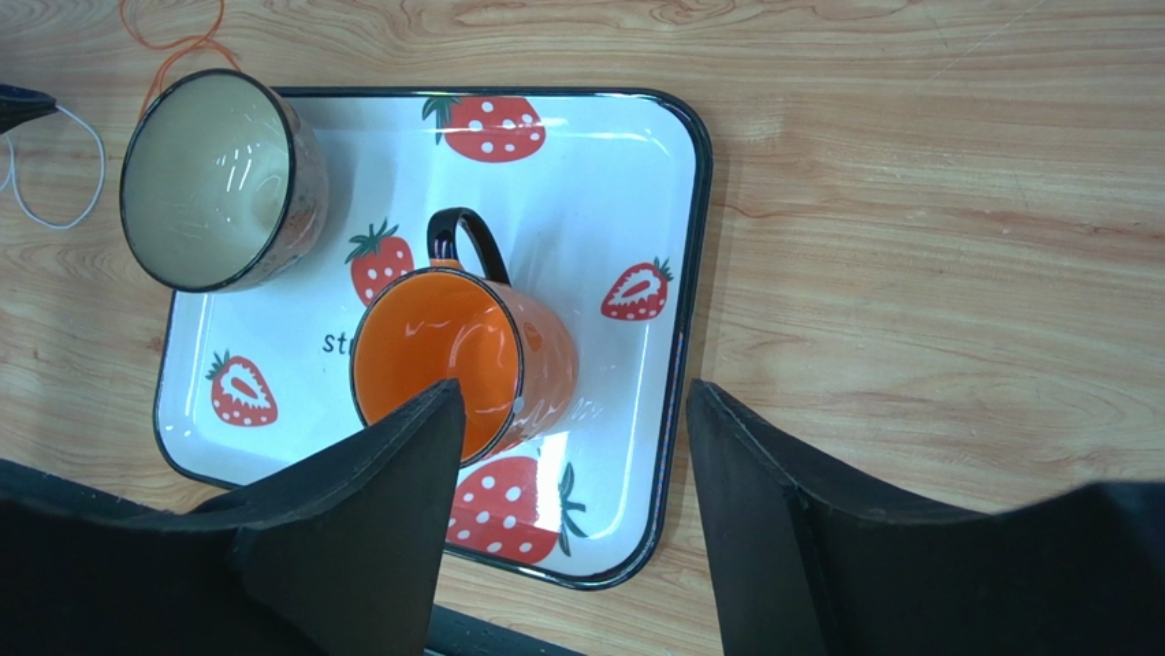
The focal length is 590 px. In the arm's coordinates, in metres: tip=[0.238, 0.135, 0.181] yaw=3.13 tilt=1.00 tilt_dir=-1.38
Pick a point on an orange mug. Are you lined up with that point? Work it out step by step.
Orange mug: pixel (450, 327)
Where the gripper would land if it went straight down: (673, 384)
Error right in the picture ≈ -0.117 m
Error up in the picture ≈ 0.032 m
Picture right, in the arm's axes = (cos(yaw), sin(yaw)) = (cos(3.13), sin(3.13)) = (-1.000, 0.012)
Picture up, in the arm's axes = (-sin(yaw), cos(yaw)) = (-0.012, -1.000)
Move = error right × picture right + error up × picture up = -0.117 × (-1.000, 0.012) + 0.032 × (-0.012, -1.000) = (0.117, -0.033) m
Target = tip + move = (0.238, 0.135) + (0.117, -0.033) = (0.355, 0.102) m
Length of the move = √(0.117² + (-0.033)²) = 0.122 m
Lined up (within 0.02 m)? 0.122 ≥ 0.02, so no
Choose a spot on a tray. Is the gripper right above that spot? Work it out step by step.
Tray: pixel (588, 197)
Where the gripper would land if it went straight down: (673, 384)
Error right in the picture ≈ -0.045 m
Error up in the picture ≈ 0.105 m
Picture right, in the arm's axes = (cos(yaw), sin(yaw)) = (cos(3.13), sin(3.13)) = (-1.000, 0.012)
Picture up, in the arm's axes = (-sin(yaw), cos(yaw)) = (-0.012, -1.000)
Move = error right × picture right + error up × picture up = -0.045 × (-1.000, 0.012) + 0.105 × (-0.012, -1.000) = (0.044, -0.106) m
Target = tip + move = (0.238, 0.135) + (0.044, -0.106) = (0.282, 0.029) m
Length of the move = √(0.044² + (-0.106)²) = 0.115 m
Lined up (within 0.02 m)? 0.115 ≥ 0.02, so no
